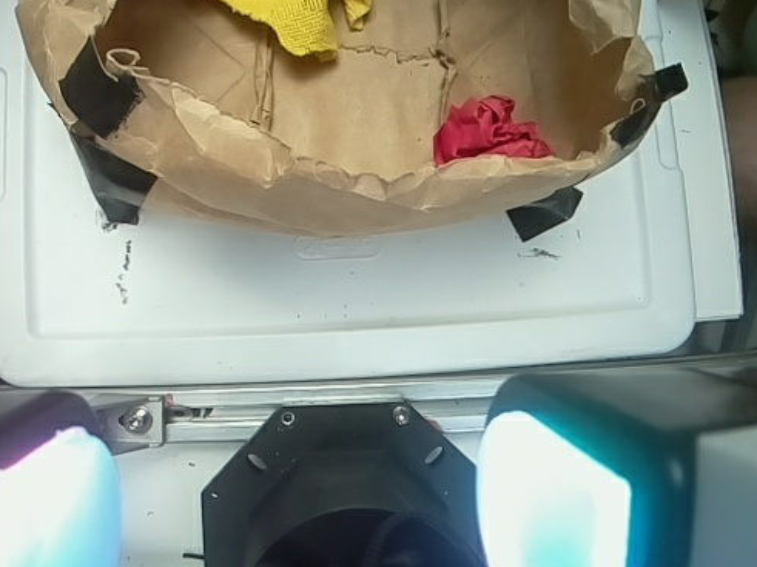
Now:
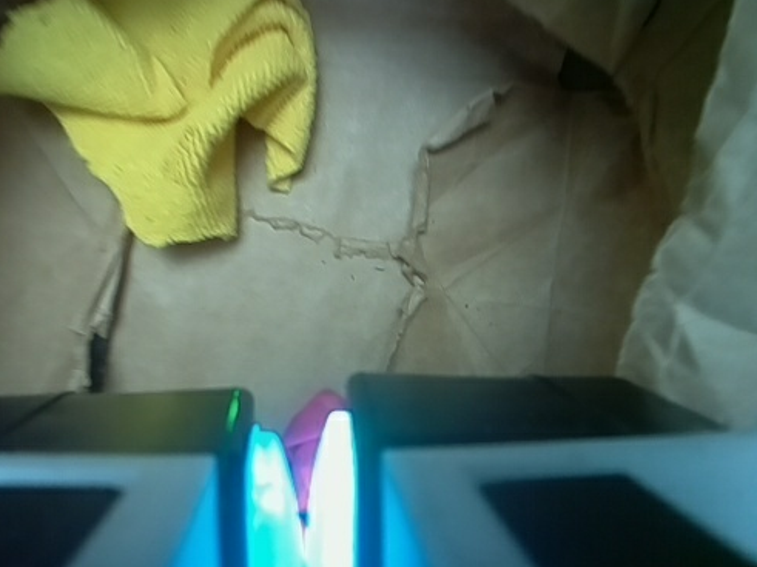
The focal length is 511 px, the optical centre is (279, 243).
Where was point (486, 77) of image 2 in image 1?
out of view
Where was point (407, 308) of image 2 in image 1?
[447, 81]
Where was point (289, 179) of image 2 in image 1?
[362, 20]
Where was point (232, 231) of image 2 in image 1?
[337, 50]
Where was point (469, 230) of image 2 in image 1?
[473, 32]
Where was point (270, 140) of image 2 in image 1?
out of view
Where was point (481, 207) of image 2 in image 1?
[478, 17]
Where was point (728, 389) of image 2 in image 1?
out of view
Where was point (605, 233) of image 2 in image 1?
[549, 16]
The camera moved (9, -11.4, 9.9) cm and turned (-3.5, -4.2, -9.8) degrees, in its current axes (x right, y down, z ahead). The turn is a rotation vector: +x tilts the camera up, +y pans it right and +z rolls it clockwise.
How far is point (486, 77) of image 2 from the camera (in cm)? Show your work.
Match in image 1: out of view, so can't triangulate
Depth ≈ 17.6 cm
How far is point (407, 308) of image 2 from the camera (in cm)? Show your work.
Match in image 1: (447, 81)
Lens distortion: small
With the camera's turn undone = (447, 81) rotated by (3.5, 4.2, 9.8) degrees = (523, 77)
Disparity in y = 77 - 308 = -231 px
Pixels from centre = 77 - 243 = -166 px
Depth = (focal length * move down - pixels from centre * move ahead) / disparity = (511 * (-11.4) - (-166) * 9.9) / (-231) = (-5825.4 - (-1643.4)) / (-231) = -4182 / (-231) = 18.1 cm
